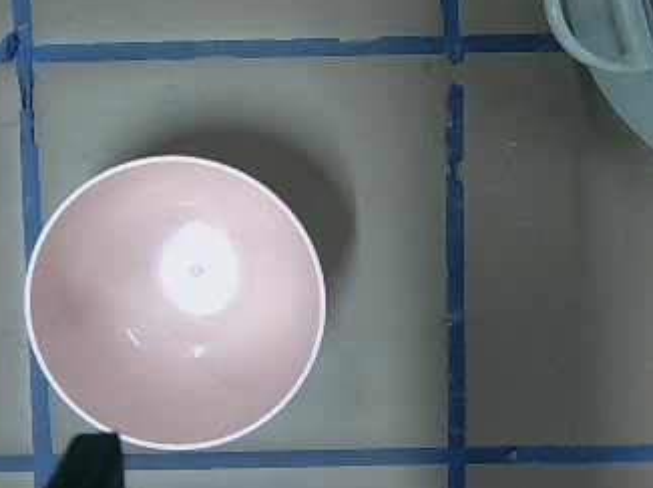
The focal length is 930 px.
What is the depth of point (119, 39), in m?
0.52
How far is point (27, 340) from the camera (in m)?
0.53
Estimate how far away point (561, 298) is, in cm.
53.1
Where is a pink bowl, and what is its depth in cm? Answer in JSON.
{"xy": [173, 288], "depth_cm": 52.6}
